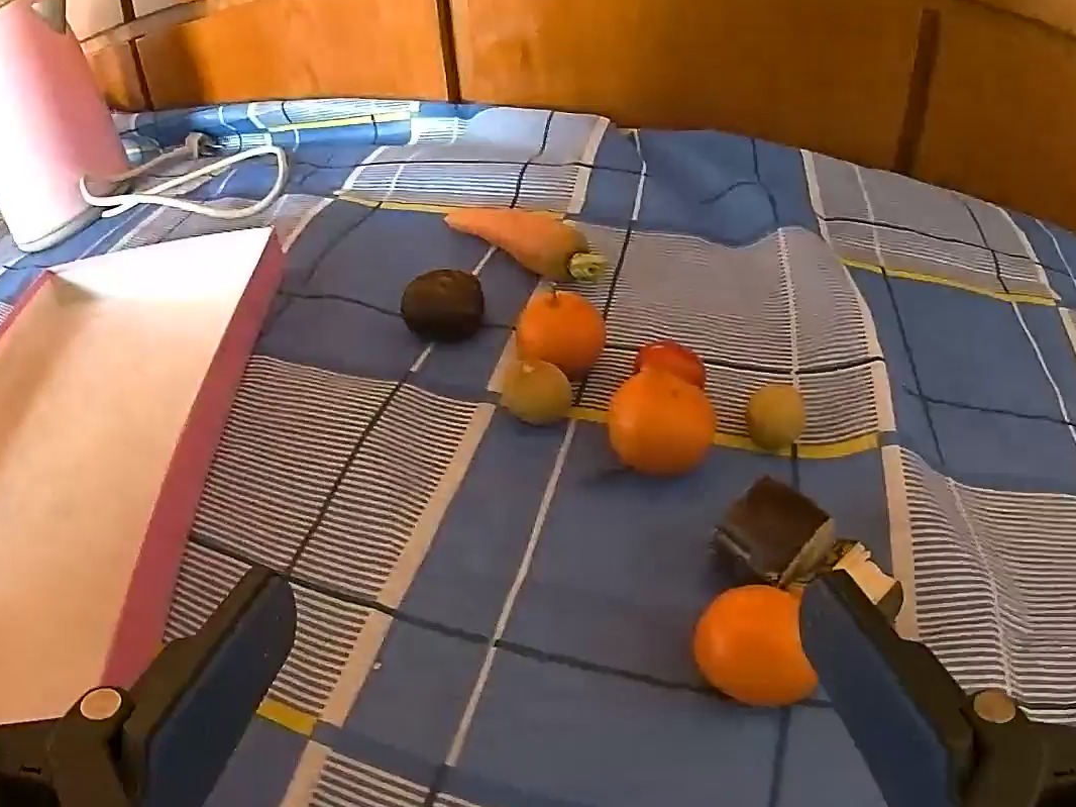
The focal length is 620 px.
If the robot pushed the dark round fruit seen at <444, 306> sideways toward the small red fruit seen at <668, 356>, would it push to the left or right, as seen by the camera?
Right
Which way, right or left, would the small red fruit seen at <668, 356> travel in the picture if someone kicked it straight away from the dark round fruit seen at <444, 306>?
Right
